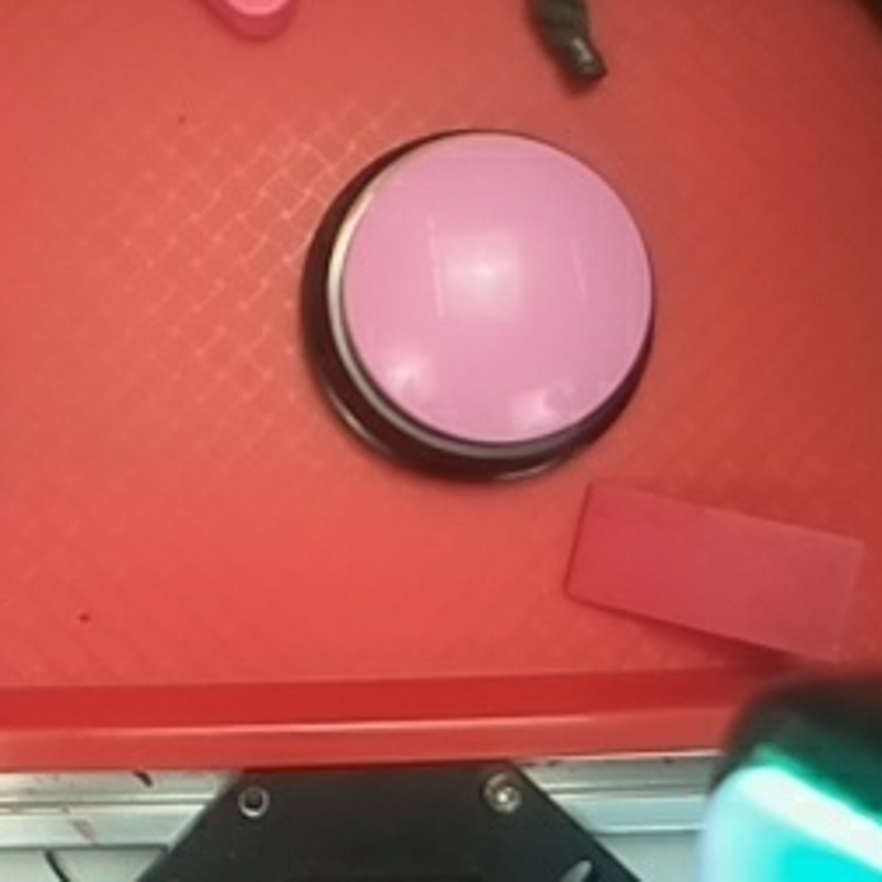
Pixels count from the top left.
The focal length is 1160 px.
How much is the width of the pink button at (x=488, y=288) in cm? 7.5
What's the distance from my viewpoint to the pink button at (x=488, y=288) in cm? 26.8
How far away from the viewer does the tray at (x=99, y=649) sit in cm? 29.2
